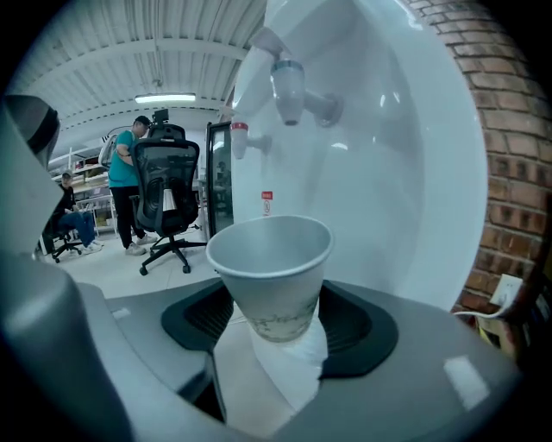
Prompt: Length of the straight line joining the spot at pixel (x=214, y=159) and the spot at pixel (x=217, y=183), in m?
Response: Roughly 0.16 meters.

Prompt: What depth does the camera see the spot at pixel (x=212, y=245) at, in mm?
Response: I'd estimate 69 millimeters.

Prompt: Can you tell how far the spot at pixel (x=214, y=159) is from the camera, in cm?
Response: About 74 centimeters.

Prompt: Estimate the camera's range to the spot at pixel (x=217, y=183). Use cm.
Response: Somewhere near 77 centimeters.

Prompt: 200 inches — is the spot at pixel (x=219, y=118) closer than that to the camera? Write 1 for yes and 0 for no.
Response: 1

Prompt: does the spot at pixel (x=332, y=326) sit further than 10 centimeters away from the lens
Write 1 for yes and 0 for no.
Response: 0

